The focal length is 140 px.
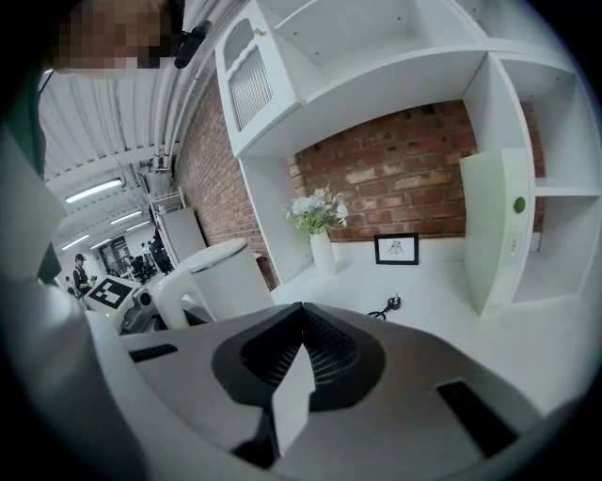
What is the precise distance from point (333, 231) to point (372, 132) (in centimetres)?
46.7

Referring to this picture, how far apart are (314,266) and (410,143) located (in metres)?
0.63

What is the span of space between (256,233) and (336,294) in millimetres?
880

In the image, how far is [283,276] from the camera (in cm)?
56.9

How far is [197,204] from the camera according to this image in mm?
1832

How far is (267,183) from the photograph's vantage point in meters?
0.53

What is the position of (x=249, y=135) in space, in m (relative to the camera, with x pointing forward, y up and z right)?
(0.360, 0.293, -0.156)

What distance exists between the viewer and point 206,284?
6.75 inches

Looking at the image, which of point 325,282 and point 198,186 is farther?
point 198,186

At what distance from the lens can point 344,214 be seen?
420 millimetres

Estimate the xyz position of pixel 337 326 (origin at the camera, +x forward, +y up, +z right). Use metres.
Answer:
(0.067, -0.049, 0.019)

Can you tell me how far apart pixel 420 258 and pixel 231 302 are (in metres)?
0.58

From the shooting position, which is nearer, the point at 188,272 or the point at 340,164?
the point at 188,272

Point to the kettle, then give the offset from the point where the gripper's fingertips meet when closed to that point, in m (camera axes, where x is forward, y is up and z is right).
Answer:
(221, 278), offset (0.077, -0.011, -0.109)

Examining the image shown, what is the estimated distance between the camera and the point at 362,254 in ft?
1.83

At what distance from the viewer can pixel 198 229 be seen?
75.81 inches

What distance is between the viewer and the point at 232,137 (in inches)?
15.93

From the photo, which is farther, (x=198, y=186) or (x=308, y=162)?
(x=198, y=186)
